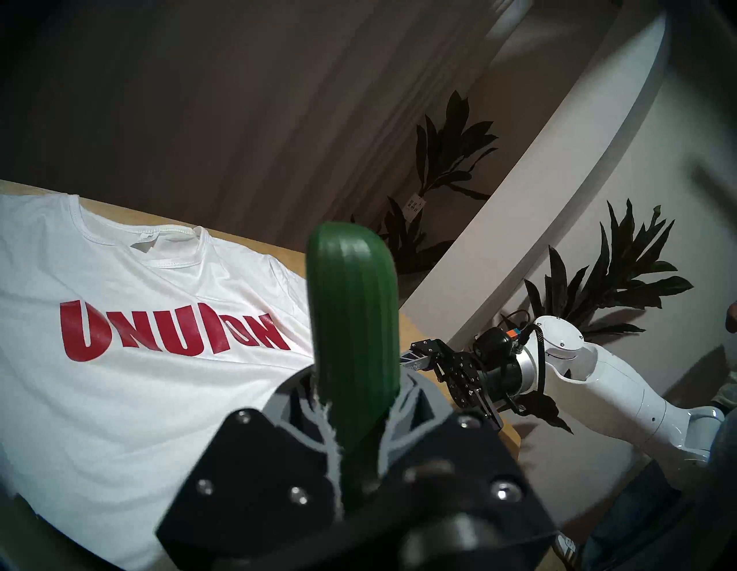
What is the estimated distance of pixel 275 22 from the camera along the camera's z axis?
736 mm

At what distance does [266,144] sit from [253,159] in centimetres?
7.2

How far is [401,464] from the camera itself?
6.5 cm

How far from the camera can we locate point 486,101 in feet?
4.852

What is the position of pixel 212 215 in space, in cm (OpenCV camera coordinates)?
(-59.5, -26.8, 106.9)

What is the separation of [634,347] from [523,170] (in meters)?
0.928

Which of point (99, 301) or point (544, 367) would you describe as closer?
point (99, 301)

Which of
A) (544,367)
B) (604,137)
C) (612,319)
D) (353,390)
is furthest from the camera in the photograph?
(612,319)

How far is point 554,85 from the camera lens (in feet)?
4.207

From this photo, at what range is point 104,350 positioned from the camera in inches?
7.21

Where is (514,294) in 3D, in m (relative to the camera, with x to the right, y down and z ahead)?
(0.746, 0.053, 1.336)

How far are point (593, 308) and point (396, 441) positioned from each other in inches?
49.36

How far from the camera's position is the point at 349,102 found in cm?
107.8

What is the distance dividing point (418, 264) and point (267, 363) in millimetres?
1198

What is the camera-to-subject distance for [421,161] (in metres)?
1.323

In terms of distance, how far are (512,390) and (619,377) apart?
16.0cm

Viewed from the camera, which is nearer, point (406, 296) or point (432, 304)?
point (432, 304)

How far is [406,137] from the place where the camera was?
1.407 meters

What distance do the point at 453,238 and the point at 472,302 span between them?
678 mm

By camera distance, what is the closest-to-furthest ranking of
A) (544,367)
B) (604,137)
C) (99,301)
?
(99,301) → (544,367) → (604,137)

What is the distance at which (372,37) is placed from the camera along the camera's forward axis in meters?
0.941

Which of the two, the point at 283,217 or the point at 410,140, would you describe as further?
the point at 410,140

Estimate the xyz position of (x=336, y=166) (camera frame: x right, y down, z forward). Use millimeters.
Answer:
(-119, -535, 1254)
